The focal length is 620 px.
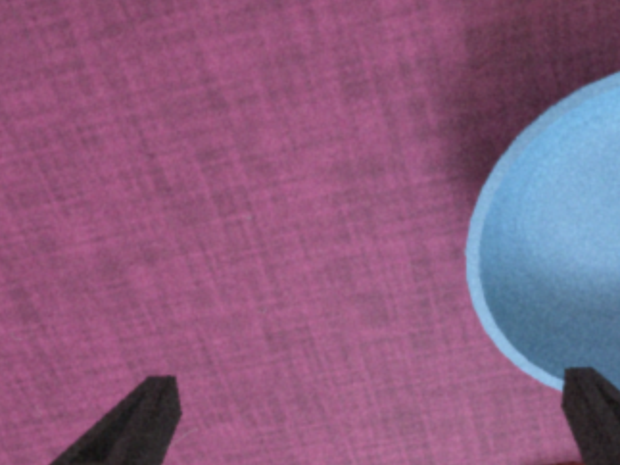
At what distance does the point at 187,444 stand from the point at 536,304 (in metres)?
0.122

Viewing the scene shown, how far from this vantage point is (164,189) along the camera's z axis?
0.561 ft

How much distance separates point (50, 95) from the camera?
16.2 cm

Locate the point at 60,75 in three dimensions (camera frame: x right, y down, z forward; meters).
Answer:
(-0.063, -0.040, 0.159)

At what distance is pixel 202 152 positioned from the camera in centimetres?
16.5

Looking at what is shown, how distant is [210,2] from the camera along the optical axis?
0.147 metres

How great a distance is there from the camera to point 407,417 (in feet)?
0.652

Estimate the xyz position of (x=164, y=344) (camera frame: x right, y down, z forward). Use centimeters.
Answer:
(-4.3, 3.3, 19.5)

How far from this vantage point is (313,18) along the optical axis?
0.478 feet

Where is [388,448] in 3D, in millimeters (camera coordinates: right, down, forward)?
(26, 69, 205)

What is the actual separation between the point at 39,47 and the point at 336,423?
138 millimetres

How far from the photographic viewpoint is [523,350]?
15.7 centimetres

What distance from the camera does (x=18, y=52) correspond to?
0.518ft

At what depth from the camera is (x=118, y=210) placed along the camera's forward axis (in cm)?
17.5
